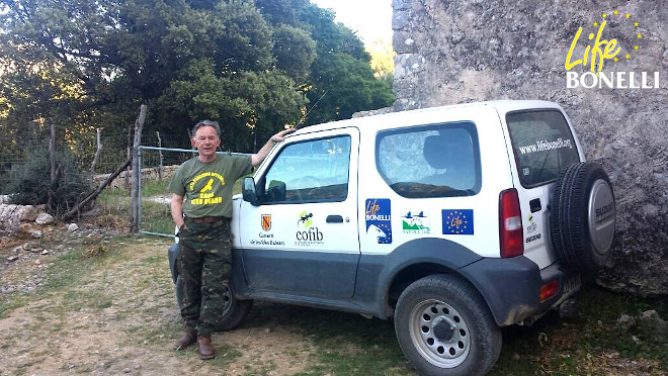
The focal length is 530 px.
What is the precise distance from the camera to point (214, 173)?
4246 mm

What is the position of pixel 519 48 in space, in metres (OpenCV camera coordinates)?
(1.75, -1.32, 5.02)

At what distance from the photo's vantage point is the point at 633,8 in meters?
4.46

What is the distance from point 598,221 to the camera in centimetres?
345

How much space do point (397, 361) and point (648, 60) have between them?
10.4 feet

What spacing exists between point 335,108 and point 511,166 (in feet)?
113

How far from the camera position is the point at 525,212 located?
10.5 ft

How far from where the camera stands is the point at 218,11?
22219 mm

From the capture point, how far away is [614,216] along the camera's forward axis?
12.5 ft

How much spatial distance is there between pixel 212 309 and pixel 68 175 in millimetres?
6790

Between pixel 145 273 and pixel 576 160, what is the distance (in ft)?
17.4

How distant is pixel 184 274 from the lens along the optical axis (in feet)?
14.2

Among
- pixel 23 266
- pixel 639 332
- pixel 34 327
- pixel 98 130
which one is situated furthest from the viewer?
pixel 98 130

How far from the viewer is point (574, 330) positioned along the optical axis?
13.5 ft

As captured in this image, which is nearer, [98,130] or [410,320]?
[410,320]

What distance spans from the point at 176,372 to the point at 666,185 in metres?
4.07

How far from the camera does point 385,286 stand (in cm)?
359

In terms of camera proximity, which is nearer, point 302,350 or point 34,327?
point 302,350

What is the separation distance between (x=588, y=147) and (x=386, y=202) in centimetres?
215

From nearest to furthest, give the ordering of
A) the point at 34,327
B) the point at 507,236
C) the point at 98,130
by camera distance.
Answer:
the point at 507,236 < the point at 34,327 < the point at 98,130

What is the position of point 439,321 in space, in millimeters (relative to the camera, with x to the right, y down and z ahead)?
(677, 858, 3408)

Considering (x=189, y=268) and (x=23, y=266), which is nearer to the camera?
(x=189, y=268)

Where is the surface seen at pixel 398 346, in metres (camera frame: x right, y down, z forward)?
(0.50, 1.23, 4.14)
